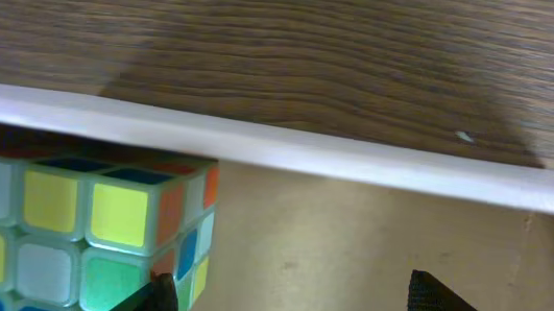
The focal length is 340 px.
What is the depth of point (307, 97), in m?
0.134
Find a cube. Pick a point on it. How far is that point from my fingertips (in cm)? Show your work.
Where the fingertips would meet: pixel (283, 292), depth ≈ 9.5 cm
Cube: pixel (47, 257), depth ≈ 9.7 cm
Ahead = object depth - fingertip depth = 9.7 - 9.5 = 0.2 cm
Right of the fingertips ≈ -6.8 cm
Down from the fingertips ≈ -0.9 cm
Straight-line distance = sqrt(ahead^2 + right^2 + down^2) = sqrt(0.2^2 + (-6.8)^2 + (-0.9)^2) = 6.9 cm
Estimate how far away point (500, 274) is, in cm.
13.5
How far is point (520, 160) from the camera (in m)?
0.129
